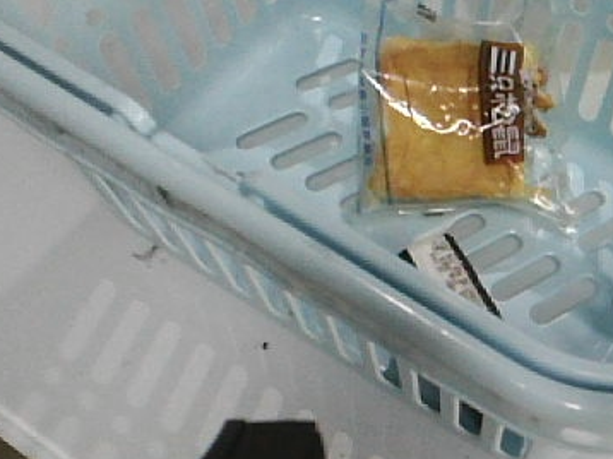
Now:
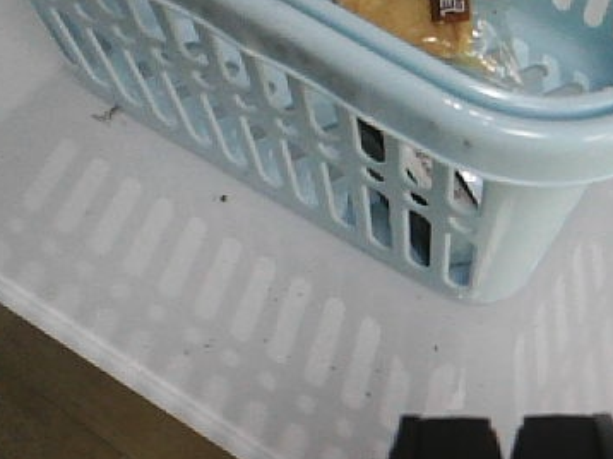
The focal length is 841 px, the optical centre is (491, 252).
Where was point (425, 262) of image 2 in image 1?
[475, 432]
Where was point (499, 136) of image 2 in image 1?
[568, 414]
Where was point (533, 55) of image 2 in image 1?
[588, 181]
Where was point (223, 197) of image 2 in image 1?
[264, 344]
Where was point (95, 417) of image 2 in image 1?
out of view
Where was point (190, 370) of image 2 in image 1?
out of view
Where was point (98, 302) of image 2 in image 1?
out of view
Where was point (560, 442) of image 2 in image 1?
on the gripper
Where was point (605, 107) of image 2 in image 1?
out of view
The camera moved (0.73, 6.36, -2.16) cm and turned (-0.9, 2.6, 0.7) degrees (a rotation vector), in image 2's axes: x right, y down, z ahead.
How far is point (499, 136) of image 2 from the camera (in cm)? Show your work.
In image 1: (568, 414)
Lens distortion: small
Without the rotation = (568, 414) rotated by (0.9, -2.6, -0.7) degrees = (531, 399)
Parallax in y = 399 - 136 = 263 px
Pixels from centre = 399 - 252 = 147 px
Depth = (focal length · move down - pixels from centre · move ahead) / parallax = (841 · 6.36 - 147 · (-2.16)) / 263 = (5348.76 - (-317.52)) / 263 = 5666.28 / 263 = 21.5 cm
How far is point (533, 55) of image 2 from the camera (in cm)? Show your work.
In image 1: (588, 181)
Lens distortion: small
Without the rotation = (588, 181) rotated by (0.9, -2.6, -0.7) degrees = (549, 167)
Parallax in y = 167 - 55 = 112 px
Pixels from centre = 167 - 252 = -85 px
Depth = (focal length · move down - pixels from centre · move ahead) / parallax = (841 · 6.36 - (-85) · (-2.16)) / 112 = (5348.76 - 183.6) / 112 = 5165.16 / 112 = 46.1 cm
